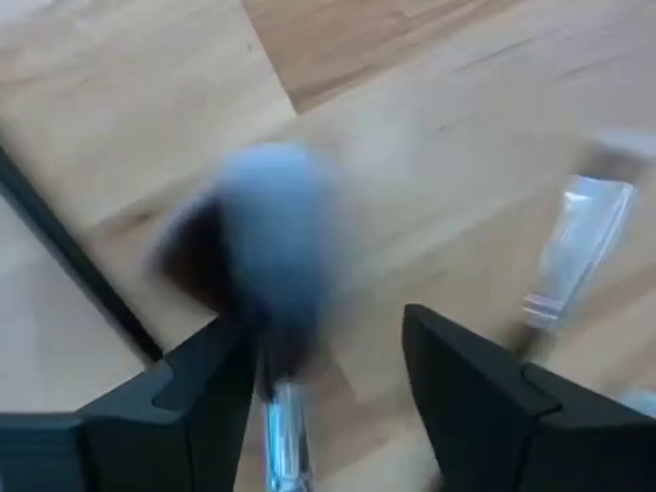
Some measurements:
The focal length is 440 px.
What's the length of the vector from the spot at 324,293 to the spot at 264,140? [centimeters] Round it. Digits only.
Answer: 4
What's the length of the vector from the spot at 160,253 to the spot at 161,49? [centimeters] Round it. Digits only.
Answer: 4
What's the length of the vector from the spot at 380,96 to the spot at 22,361? [centimeters] Round it. Digits only.
Answer: 10
If I'm looking through this camera, how far away is the spot at 324,293? [centimeters] Round it. Digits only.
Answer: 11
What distance is the spot at 395,231 from the camera at? [centimeters] Round it. Digits only.
Answer: 11
Range to the spot at 160,253? [centimeters] Round it. Digits only.
Answer: 10
